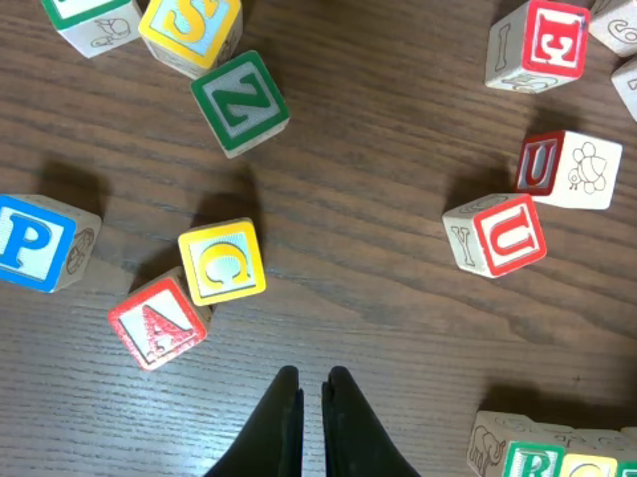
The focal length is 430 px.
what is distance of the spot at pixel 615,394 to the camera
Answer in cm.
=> 24.3 centimeters.
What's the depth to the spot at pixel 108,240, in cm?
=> 19.0 centimeters.
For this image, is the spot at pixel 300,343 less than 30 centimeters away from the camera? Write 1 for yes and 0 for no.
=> 1
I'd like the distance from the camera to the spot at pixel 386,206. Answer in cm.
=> 21.1 centimeters.
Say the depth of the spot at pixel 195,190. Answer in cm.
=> 19.5 centimeters.
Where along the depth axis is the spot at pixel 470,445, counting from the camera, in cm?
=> 22.9 centimeters.
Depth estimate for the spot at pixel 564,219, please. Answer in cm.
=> 22.8 centimeters.
